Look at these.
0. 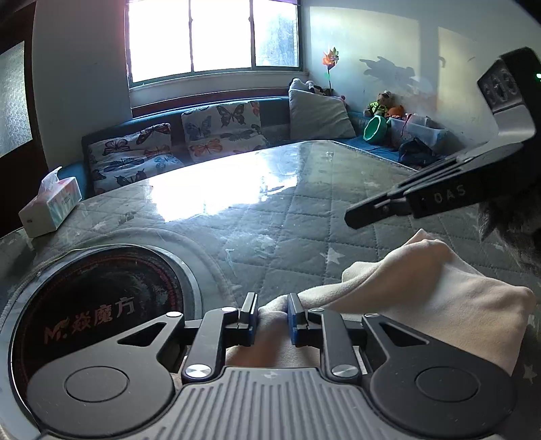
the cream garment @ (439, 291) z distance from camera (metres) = 0.17
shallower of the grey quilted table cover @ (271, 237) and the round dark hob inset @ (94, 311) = round dark hob inset
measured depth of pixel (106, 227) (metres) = 0.31
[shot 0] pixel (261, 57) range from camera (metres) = 2.41
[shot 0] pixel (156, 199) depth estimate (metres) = 0.38
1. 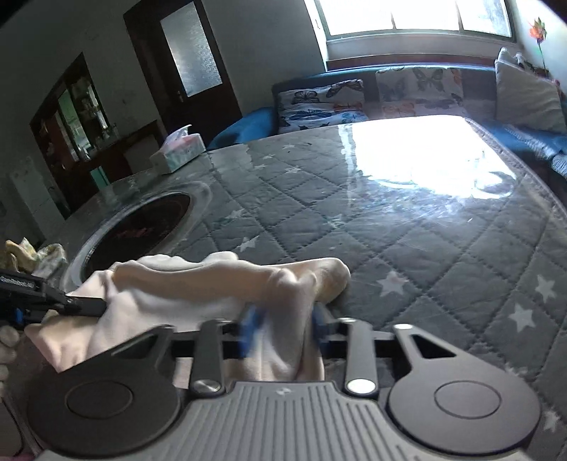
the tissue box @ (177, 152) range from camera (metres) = 0.58
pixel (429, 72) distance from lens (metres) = 1.23
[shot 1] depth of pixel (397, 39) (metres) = 1.68
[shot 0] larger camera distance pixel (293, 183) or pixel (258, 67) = pixel (258, 67)
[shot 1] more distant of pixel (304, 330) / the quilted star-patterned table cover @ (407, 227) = quilted star-patterned table cover @ (407, 227)
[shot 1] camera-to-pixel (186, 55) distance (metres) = 2.04
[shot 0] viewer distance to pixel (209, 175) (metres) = 0.45
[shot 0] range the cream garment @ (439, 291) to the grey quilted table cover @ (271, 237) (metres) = 0.18
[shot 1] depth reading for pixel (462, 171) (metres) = 0.26
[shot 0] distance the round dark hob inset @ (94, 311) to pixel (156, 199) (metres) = 0.23
